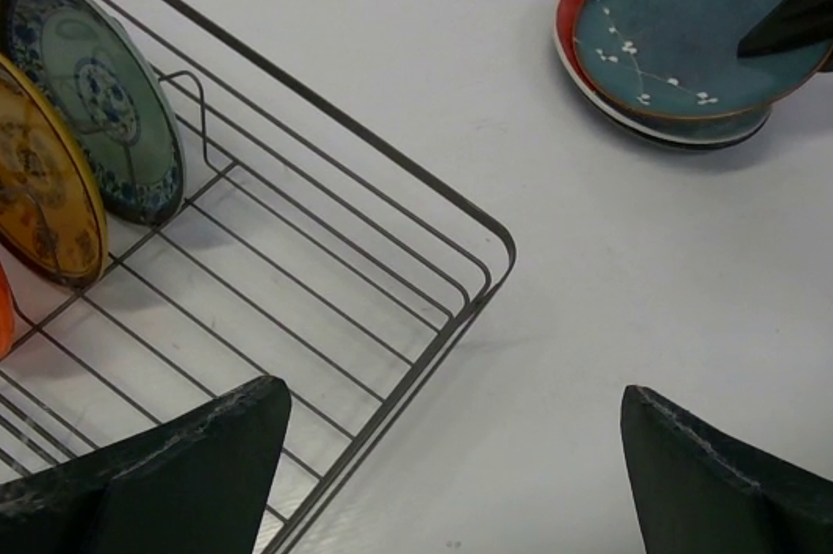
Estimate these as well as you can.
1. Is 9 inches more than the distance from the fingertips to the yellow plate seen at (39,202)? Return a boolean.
false
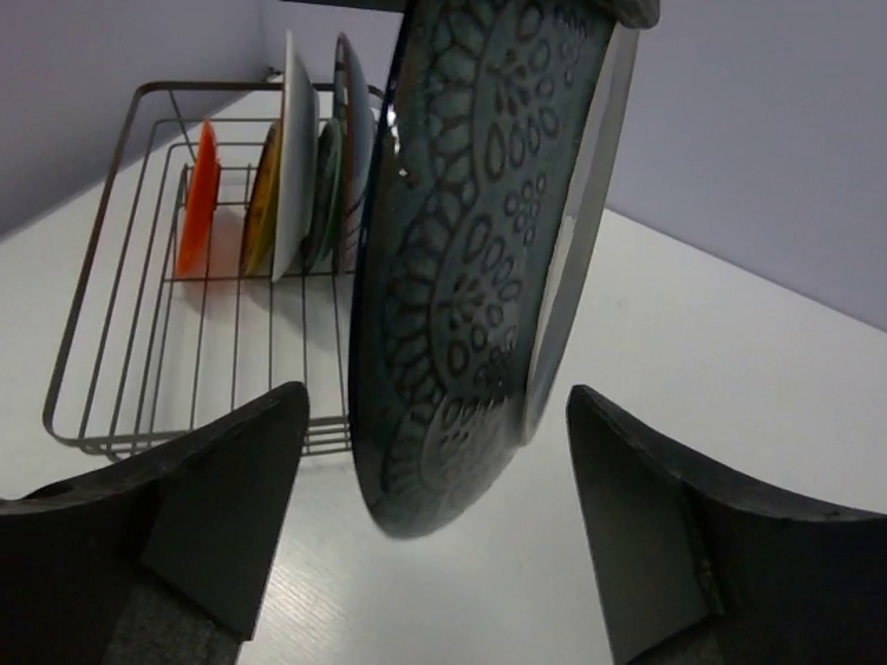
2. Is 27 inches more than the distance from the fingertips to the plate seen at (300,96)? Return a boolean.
true
